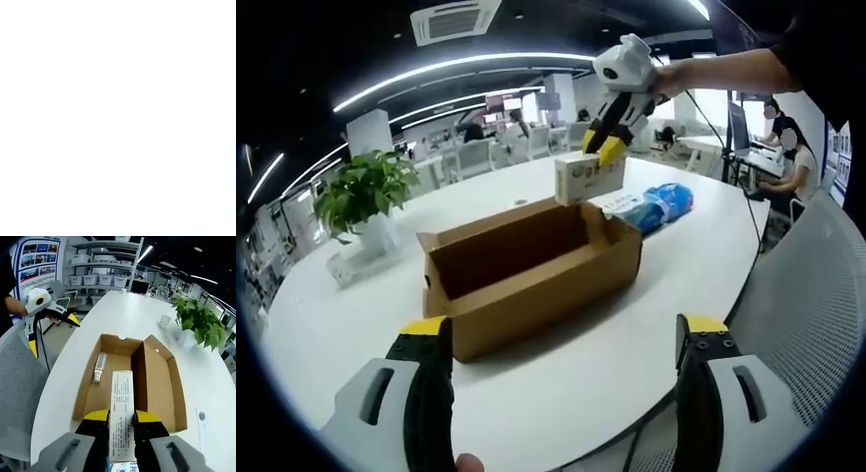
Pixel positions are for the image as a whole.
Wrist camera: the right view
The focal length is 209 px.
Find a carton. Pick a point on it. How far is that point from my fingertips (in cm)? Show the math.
Where the fingertips would meet: pixel (555, 308), depth ≈ 12.4 cm
Carton: pixel (589, 178), depth ≈ 27.6 cm
Forward = object depth − fingertip depth = 27.6 − 12.4 = 15.2 cm
Right of the fingertips ≈ 4.2 cm
Down from the fingertips ≈ -11.8 cm
Distance = √(forward² + right² + down²) = √(15.2² + 4.2² + (-11.8)²) = 19.7 cm
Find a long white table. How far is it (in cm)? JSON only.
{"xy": [561, 379], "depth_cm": 18.8}
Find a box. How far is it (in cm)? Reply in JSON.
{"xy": [531, 276], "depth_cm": 34.8}
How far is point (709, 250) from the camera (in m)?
0.34
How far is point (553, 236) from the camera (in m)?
0.38
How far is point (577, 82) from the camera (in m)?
5.71
